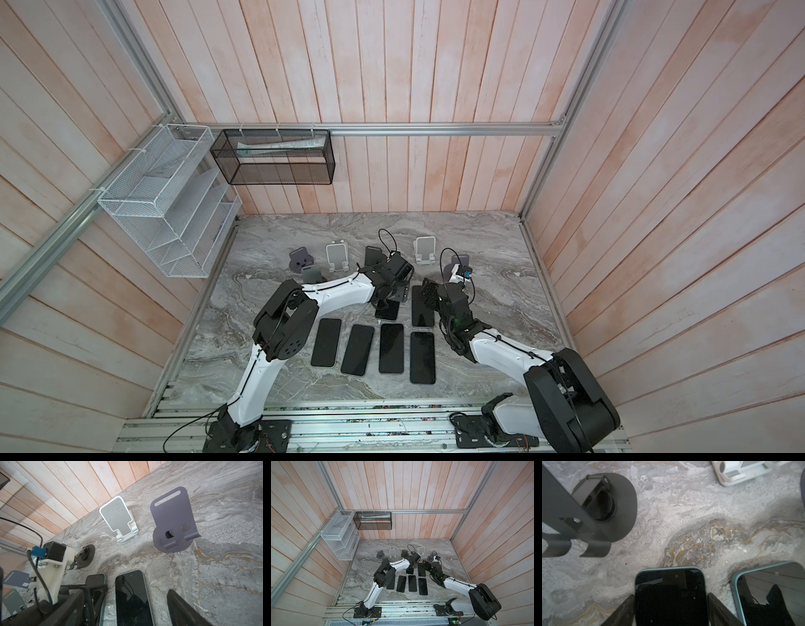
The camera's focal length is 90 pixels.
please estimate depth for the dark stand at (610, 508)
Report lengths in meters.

0.105 m

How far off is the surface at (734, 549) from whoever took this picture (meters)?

0.104 m

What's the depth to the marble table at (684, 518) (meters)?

0.109 m

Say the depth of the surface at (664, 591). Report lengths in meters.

0.092 m

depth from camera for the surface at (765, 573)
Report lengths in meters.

0.091 m

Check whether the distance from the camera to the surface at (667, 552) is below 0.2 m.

yes

